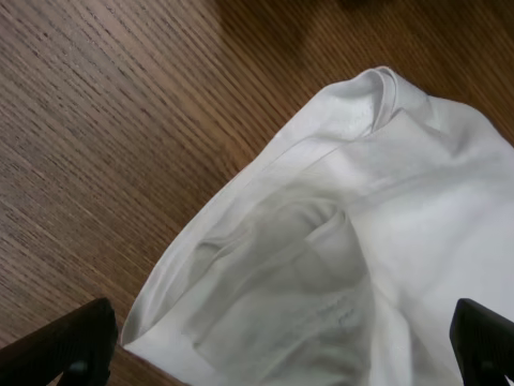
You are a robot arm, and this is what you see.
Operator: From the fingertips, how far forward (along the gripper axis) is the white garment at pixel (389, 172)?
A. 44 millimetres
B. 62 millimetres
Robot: B
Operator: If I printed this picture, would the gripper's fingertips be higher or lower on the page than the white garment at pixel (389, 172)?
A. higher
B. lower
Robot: B
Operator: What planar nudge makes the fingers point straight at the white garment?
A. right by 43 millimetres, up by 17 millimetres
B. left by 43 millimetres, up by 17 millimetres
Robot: A
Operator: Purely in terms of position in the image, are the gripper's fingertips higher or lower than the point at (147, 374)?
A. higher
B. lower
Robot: A
